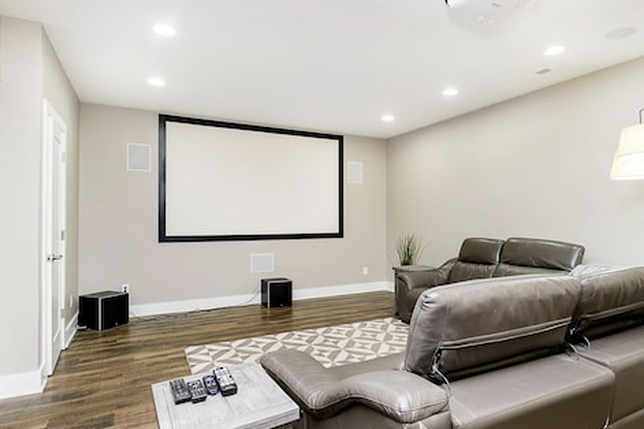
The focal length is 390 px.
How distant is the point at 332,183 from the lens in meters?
6.46

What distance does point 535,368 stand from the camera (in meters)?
1.46

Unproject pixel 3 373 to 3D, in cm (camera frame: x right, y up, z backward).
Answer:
(-223, -112, -288)

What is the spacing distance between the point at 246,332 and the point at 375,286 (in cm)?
301

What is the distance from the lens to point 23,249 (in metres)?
2.91

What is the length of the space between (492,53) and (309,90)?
1.94 m

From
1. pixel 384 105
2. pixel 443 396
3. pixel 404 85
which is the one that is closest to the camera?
pixel 443 396

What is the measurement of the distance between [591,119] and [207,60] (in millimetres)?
3785

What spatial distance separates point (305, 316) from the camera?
16.6 feet

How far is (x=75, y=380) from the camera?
10.4 feet

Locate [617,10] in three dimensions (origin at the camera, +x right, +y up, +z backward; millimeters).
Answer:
(2079, 1436, -2580)

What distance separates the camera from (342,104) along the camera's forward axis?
4.86 m

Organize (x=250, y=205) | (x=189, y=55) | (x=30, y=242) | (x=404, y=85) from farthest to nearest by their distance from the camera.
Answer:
(x=250, y=205) → (x=404, y=85) → (x=189, y=55) → (x=30, y=242)

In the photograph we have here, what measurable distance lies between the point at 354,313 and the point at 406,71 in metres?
3.10

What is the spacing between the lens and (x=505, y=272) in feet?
13.3

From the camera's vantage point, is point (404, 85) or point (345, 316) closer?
point (404, 85)

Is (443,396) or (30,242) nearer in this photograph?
(443,396)

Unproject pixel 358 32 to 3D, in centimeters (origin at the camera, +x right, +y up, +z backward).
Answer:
(29, 141, -297)

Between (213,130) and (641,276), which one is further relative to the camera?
(213,130)

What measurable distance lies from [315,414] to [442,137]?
497 centimetres

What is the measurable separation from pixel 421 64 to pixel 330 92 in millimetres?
1168

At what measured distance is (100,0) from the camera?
266 centimetres

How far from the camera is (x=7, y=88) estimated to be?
288cm
